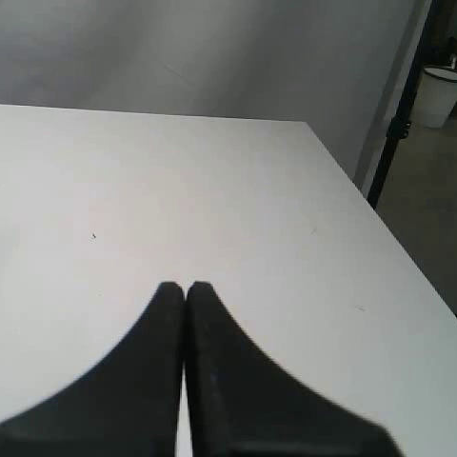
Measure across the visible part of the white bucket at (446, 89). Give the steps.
Actual size ≈ 32.2 cm
Edges: (431, 127), (447, 68)
Apparent size = √((447 - 431)² + (127 - 68)²) = 61 px
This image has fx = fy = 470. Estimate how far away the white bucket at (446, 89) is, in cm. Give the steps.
Distance = focal length · actual size / apparent size = 470 · 32.2 / 61 = 248.1 cm
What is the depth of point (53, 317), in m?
0.328
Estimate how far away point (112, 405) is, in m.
0.062
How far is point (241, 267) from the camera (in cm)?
39.3
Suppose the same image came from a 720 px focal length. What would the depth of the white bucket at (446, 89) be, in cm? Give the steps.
Distance = focal length · actual size / apparent size = 720 · 32.2 / 61 = 380.1 cm
